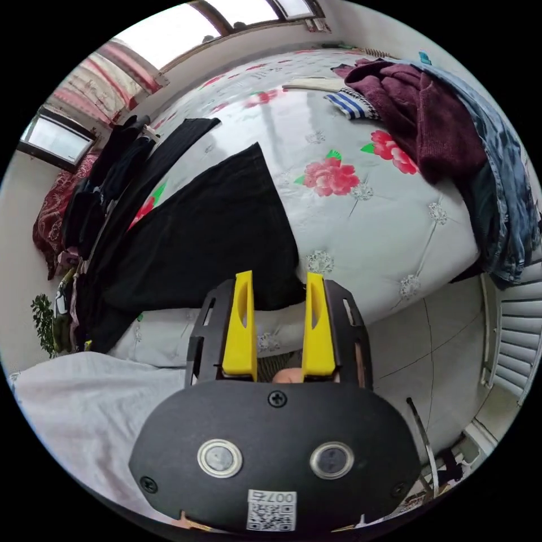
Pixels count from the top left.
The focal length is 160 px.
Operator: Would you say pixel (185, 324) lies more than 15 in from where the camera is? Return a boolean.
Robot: false
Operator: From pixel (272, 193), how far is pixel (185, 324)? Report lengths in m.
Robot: Just about 0.235 m.
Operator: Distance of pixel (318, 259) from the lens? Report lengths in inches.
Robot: It's roughly 6.9 in from the lens.
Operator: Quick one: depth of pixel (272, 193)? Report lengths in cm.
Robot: Maybe 20.7 cm.
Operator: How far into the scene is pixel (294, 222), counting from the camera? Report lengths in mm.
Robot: 191 mm or so.
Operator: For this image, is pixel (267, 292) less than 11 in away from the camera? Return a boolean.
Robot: true
